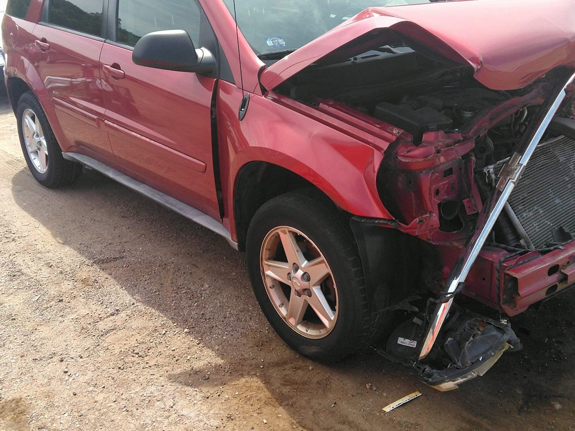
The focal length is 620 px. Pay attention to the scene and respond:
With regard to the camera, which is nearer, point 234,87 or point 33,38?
point 234,87

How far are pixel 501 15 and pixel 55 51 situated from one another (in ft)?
10.9

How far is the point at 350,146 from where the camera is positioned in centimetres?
270

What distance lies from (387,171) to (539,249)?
2.70 feet

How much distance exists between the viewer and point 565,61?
2685 mm

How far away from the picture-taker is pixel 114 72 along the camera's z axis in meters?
4.01

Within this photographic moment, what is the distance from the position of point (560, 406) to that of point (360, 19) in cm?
192

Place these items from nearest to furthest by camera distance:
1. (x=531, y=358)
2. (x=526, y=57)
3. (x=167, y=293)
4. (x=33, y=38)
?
(x=526, y=57), (x=531, y=358), (x=167, y=293), (x=33, y=38)

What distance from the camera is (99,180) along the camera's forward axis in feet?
19.1

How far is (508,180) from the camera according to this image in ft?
8.89

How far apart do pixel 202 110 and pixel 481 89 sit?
4.95ft

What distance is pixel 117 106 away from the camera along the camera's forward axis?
13.5 ft

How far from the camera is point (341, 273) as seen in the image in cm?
280

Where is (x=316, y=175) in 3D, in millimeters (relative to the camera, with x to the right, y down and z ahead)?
(130, -179, 2784)

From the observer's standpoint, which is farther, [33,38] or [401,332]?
[33,38]

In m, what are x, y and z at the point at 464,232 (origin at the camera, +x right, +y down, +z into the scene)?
(0.79, 0.08, 2.80)

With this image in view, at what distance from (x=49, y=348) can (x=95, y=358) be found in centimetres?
31

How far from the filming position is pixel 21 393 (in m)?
3.14

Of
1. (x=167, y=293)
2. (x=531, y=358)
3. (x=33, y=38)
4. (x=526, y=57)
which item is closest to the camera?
(x=526, y=57)

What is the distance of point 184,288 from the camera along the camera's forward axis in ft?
13.0

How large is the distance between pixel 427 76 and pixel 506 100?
0.46 m

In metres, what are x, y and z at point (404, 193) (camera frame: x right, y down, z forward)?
(0.50, -0.10, 2.68)

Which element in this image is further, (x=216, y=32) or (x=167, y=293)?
(x=167, y=293)
